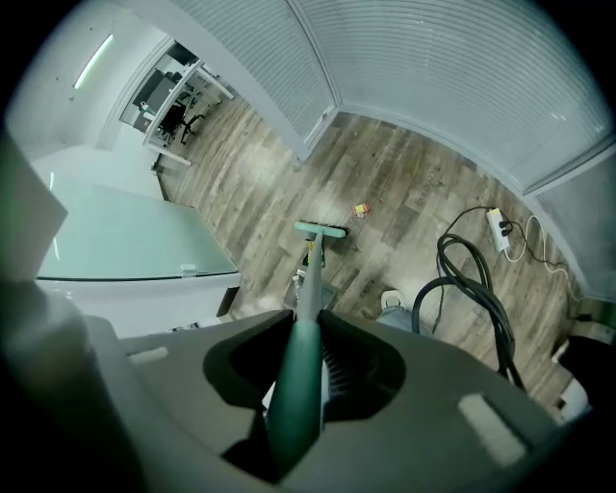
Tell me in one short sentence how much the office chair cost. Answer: I can't tell the chair's price from the photo.
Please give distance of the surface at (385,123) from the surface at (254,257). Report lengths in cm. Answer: ~124.9 cm
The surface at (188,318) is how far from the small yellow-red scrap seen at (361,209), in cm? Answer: ~127.0 cm
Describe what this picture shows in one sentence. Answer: A fisheye view from a gripper holding a green-handled brush or broom over a wood-look floor, with a small colourful scrap near its head, black cables and a power strip to the right, and a desk and chair in the background.
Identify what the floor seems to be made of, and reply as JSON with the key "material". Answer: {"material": "wood or wood-look planks"}
